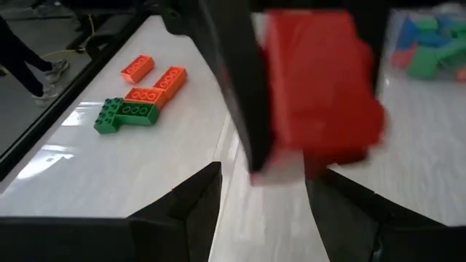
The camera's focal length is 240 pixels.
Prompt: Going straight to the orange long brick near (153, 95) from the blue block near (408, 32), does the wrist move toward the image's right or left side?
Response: Left

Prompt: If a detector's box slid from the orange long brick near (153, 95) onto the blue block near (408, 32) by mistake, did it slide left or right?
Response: Right

